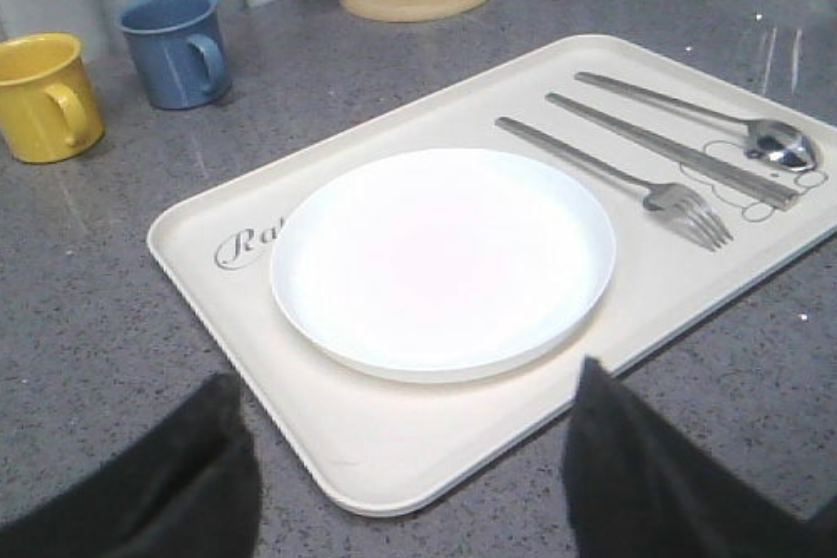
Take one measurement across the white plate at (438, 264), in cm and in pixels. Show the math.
Real size ≈ 17.9 cm
Edges: (273, 265), (612, 265)
Size in the image = 612 - 273 = 339 px
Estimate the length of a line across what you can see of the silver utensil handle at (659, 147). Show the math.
Real size ≈ 16.5 cm
Edges: (566, 109), (794, 202)
Size in the image = sqrt((794 - 566)^2 + (202 - 109)^2) = 246 px
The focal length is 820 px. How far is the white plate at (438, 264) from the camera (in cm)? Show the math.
Distance from the camera = focal length * real size / size in the image = 820 * 17.9 / 339 = 43.3 cm
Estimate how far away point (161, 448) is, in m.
0.09
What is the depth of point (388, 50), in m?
0.68
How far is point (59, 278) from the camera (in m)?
0.48
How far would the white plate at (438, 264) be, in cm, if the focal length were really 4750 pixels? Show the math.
Distance from the camera = focal length * real size / size in the image = 4750 * 17.9 / 339 = 250.8 cm
